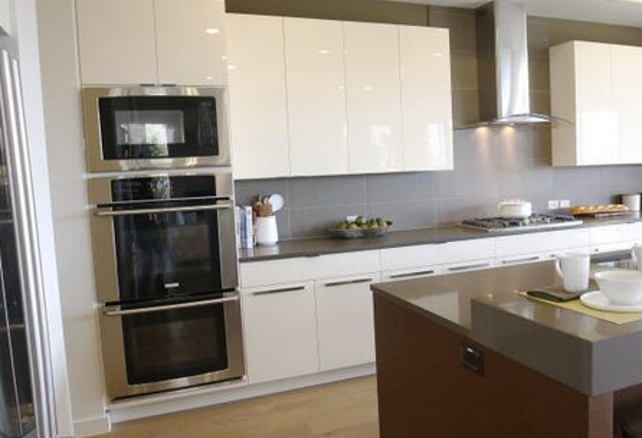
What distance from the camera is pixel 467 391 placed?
179 centimetres

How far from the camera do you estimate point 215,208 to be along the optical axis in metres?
3.43

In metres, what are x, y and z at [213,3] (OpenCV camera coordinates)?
(-0.57, -1.20, 3.46)

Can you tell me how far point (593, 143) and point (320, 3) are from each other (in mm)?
2445

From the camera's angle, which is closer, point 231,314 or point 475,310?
point 475,310

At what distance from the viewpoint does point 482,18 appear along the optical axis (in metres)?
4.37

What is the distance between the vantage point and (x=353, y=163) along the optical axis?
3970mm

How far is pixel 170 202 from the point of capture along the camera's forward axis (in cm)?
340

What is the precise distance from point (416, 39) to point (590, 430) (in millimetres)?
3262

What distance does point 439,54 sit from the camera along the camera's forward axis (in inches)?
161

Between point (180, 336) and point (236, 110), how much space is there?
1373 millimetres

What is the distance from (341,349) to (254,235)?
925 mm

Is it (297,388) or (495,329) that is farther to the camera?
(297,388)

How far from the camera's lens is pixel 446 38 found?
4.09 meters

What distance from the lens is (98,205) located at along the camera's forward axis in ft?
10.9

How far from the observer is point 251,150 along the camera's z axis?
12.4ft

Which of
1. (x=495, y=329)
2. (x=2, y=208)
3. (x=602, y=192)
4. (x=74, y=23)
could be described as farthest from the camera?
(x=602, y=192)

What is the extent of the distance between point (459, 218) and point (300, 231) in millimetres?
1302

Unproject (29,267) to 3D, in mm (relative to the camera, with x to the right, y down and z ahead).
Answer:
(-535, 92, 1224)

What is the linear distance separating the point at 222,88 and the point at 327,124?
747mm

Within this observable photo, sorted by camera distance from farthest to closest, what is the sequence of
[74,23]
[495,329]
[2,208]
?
[74,23] → [495,329] → [2,208]

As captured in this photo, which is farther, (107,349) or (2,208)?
(107,349)

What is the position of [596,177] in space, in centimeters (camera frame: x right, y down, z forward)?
(252, -38, 501)
